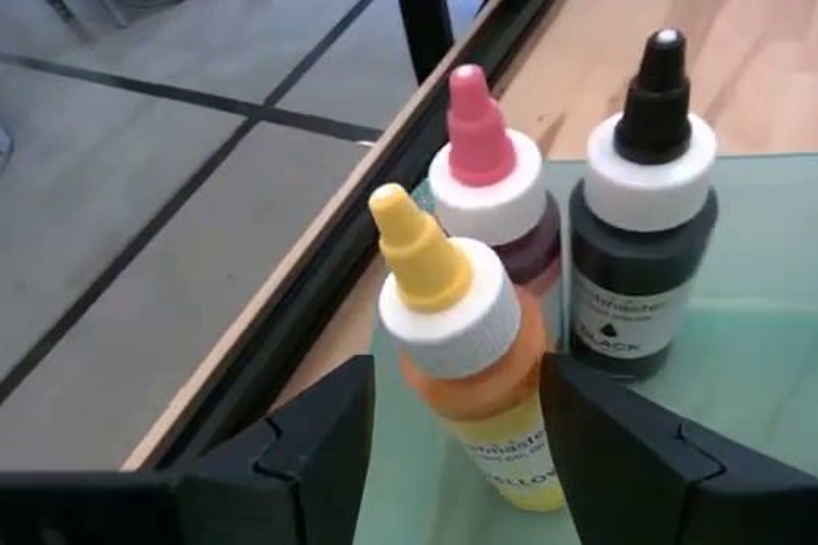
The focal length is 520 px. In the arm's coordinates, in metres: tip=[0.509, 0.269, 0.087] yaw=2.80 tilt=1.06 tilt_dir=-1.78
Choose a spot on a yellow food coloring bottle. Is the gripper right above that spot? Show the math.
Yellow food coloring bottle: pixel (476, 365)
Spot straight below the gripper: (461, 379)
Gap right in the picture ≈ 0.004 m
Gap up in the picture ≈ -0.003 m
Picture right, in the arm's axes = (cos(yaw), sin(yaw)) = (cos(2.80), sin(2.80)) = (-0.942, 0.335)
Picture up, in the arm's axes = (-sin(yaw), cos(yaw)) = (-0.335, -0.942)
Move = gap right × picture right + gap up × picture up = 0.004 × (-0.942, 0.335) + (-0.003) × (-0.335, -0.942) = (-0.003, 0.004) m
Goal = tip + move = (0.509, 0.269) + (-0.003, 0.004) = (0.506, 0.273) m
Length of the move = √((-0.003)² + 0.004²) = 0.005 m
Lined up (within 0.02 m)? 0.005 < 0.02, so yes
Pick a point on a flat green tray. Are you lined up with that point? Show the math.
Flat green tray: pixel (791, 395)
Spot straight below the gripper: (461, 379)
Gap right in the picture ≈ 0.094 m
Gap up in the picture ≈ 0.021 m (measured parallel to the ground, though from here the point appears below the landing spot)
Picture right, in the arm's axes = (cos(yaw), sin(yaw)) = (cos(2.80), sin(2.80)) = (-0.942, 0.335)
Picture up, in the arm's axes = (-sin(yaw), cos(yaw)) = (-0.335, -0.942)
Move = gap right × picture right + gap up × picture up = 0.094 × (-0.942, 0.335) + 0.021 × (-0.335, -0.942) = (-0.096, 0.012) m
Goal = tip + move = (0.509, 0.269) + (-0.096, 0.012) = (0.413, 0.281) m
Length of the move = √((-0.096)² + 0.012²) = 0.097 m
Lined up (within 0.02 m)? 0.097 ≥ 0.02, so no
